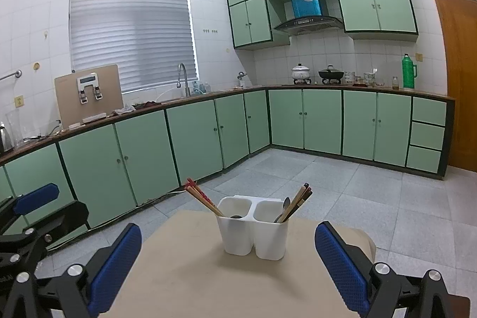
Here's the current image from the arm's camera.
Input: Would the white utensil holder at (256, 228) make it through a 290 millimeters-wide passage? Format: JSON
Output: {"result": true}
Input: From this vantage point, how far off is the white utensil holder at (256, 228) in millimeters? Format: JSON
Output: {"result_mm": 411}
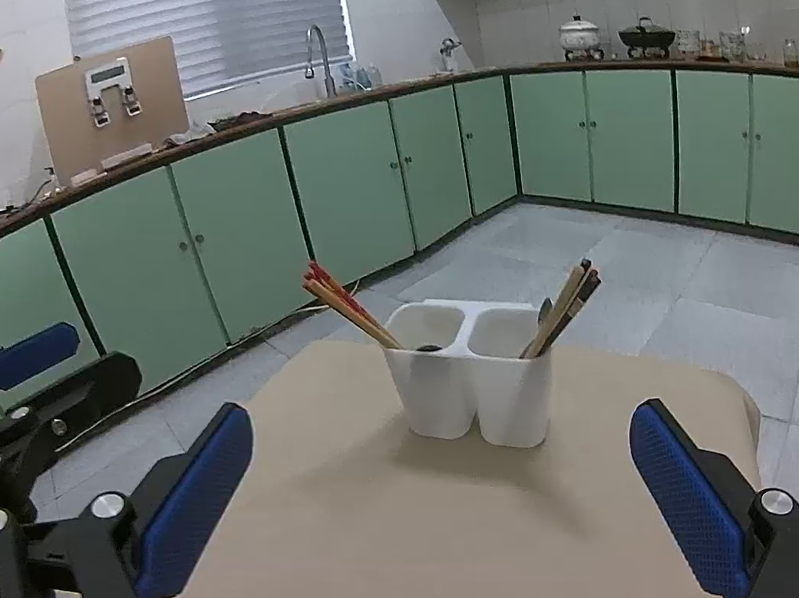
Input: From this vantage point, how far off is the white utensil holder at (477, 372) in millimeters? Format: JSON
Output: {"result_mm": 391}
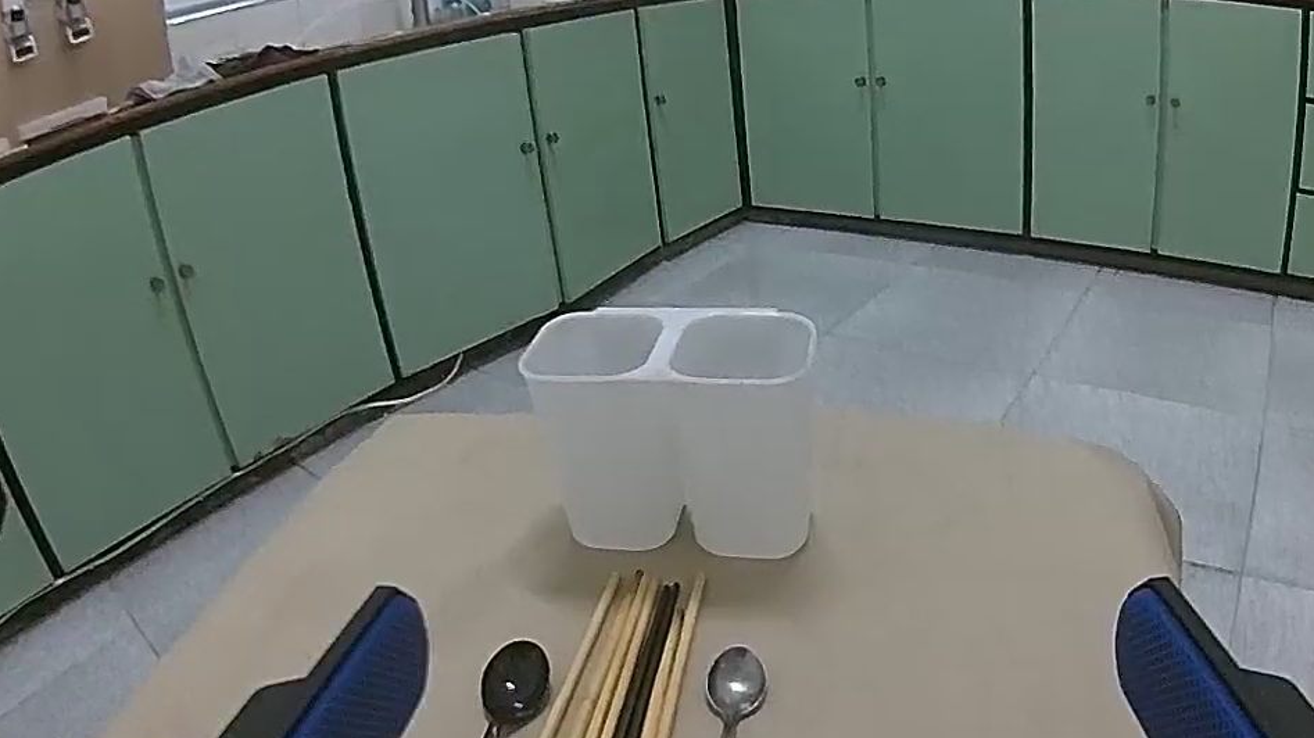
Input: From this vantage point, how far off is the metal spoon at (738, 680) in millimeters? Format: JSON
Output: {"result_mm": 382}
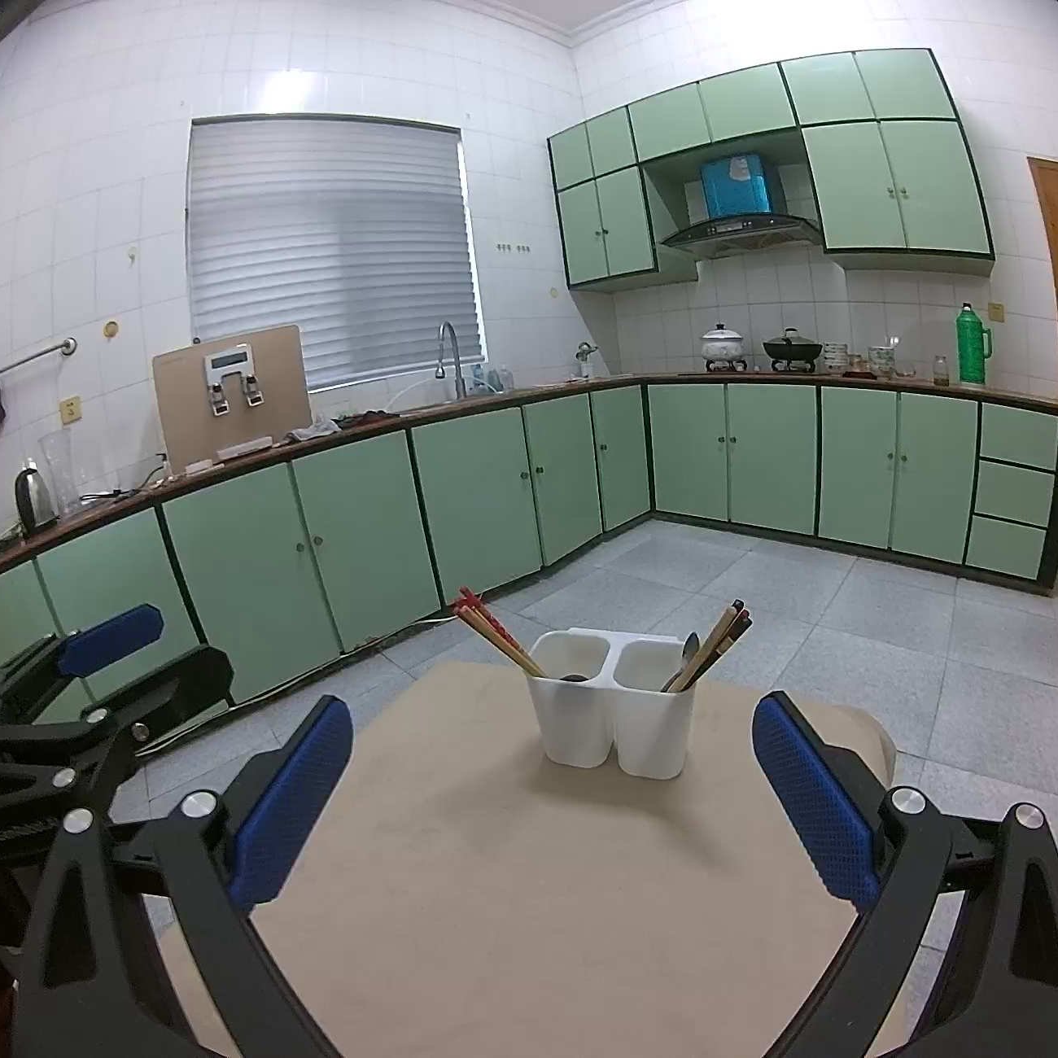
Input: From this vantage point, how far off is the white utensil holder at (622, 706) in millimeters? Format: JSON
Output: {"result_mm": 410}
